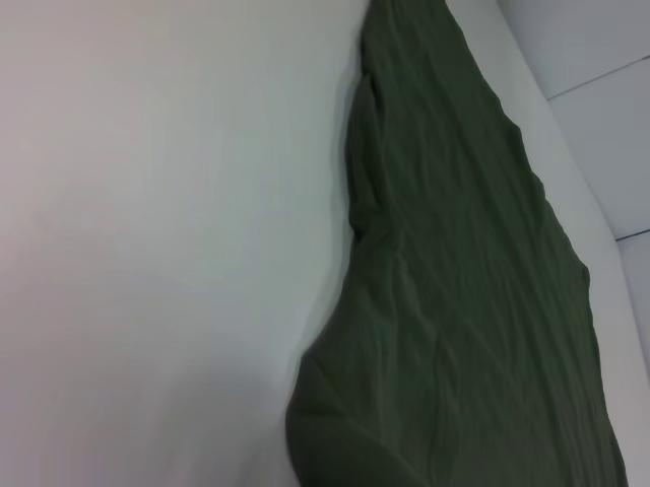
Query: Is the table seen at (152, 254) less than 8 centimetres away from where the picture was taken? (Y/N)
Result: N
